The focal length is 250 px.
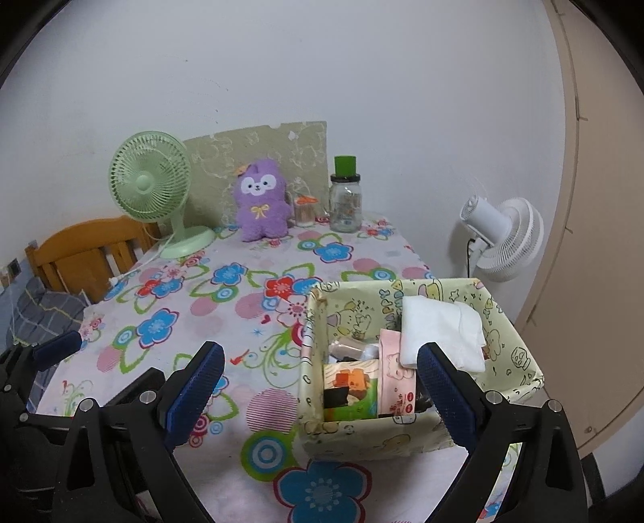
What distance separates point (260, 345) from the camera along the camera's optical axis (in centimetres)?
31.2

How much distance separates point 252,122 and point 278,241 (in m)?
0.342

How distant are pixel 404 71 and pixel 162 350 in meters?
0.860

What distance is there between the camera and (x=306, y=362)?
0.556 feet

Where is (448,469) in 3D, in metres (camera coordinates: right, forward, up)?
(0.120, 0.156, -0.181)

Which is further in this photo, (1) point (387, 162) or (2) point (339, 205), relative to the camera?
(1) point (387, 162)

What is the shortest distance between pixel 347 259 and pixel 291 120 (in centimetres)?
41.7

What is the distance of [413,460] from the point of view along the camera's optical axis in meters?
0.172

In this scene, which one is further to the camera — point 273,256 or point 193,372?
point 273,256

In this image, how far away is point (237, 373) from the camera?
272 mm

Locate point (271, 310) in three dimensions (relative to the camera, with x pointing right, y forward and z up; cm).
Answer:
(-7.5, 37.1, -5.3)

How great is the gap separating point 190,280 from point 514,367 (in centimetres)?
53.2

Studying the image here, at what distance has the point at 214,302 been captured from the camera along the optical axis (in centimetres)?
39.1

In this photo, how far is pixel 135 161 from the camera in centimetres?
37.3

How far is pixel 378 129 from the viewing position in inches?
23.55

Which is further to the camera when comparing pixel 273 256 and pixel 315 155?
pixel 315 155

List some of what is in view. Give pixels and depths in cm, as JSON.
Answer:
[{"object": "white folded cloth", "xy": [441, 332], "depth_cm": 19.0}, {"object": "pale yellow cartoon-print box", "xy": [407, 439], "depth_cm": 12.6}]

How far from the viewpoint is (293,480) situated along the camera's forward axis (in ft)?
0.541
